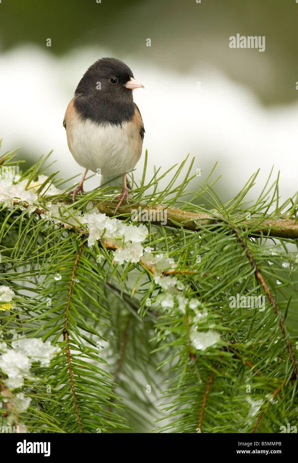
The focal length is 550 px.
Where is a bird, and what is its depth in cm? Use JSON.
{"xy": [105, 123], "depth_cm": 44.1}
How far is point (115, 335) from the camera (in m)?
0.399
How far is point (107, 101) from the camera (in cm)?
45.4
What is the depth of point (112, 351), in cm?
39.6
